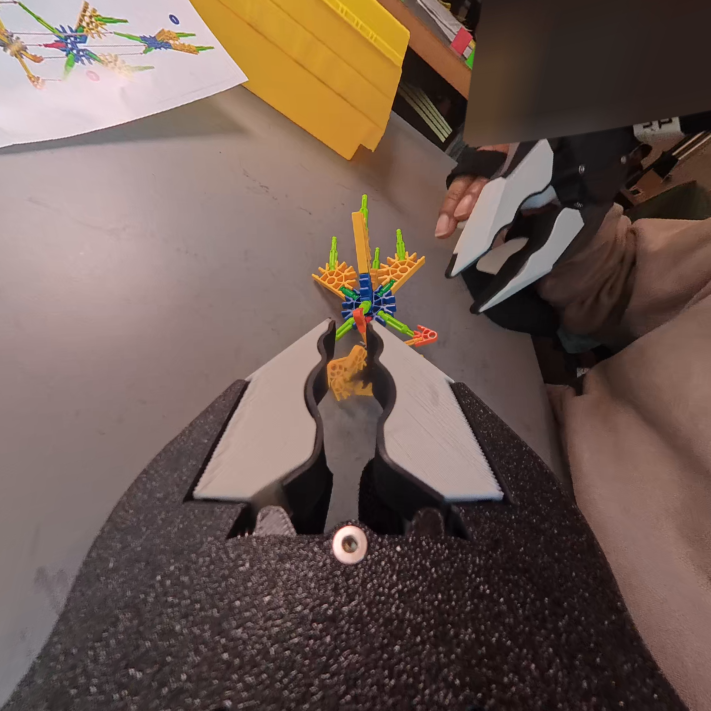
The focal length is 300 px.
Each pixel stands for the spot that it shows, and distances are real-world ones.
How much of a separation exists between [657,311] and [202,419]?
0.46m

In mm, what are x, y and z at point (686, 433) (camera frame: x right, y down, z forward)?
(248, 58, 223)

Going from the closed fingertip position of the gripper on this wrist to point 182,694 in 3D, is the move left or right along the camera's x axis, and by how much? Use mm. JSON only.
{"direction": "left", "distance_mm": 22}

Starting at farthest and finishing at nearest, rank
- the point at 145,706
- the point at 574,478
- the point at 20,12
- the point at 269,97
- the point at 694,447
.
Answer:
the point at 269,97 > the point at 574,478 > the point at 694,447 > the point at 20,12 > the point at 145,706

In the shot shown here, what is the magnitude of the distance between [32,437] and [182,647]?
126 mm

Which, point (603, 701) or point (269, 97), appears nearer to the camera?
point (603, 701)

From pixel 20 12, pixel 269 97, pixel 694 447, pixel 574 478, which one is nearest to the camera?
pixel 20 12

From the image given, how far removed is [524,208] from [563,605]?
264 millimetres

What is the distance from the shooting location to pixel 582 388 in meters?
0.33

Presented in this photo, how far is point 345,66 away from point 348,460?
1.174 ft

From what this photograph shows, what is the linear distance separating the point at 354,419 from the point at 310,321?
76mm

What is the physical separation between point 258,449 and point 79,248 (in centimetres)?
16.7

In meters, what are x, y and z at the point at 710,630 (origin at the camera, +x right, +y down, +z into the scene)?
(0.205, 0.159, 0.172)

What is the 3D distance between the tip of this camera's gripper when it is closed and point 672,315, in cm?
38.9

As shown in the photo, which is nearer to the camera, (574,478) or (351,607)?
(351,607)

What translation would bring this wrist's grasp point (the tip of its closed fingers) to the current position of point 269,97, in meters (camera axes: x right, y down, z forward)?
(-0.093, -0.264, 0.169)

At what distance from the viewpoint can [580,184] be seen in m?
0.21

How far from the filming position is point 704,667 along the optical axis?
167 millimetres

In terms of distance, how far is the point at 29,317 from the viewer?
0.13 metres

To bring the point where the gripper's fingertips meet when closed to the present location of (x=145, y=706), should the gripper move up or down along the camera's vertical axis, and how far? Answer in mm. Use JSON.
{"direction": "down", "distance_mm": 57}

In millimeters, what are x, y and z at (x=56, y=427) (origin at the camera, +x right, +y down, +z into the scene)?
(-120, 29, 120)

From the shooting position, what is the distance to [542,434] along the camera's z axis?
29.5cm

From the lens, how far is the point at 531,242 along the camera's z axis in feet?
0.70

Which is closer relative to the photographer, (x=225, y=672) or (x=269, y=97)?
(x=225, y=672)

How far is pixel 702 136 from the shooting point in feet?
11.81

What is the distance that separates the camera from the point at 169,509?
0.200 ft

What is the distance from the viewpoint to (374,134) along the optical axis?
1.083 feet
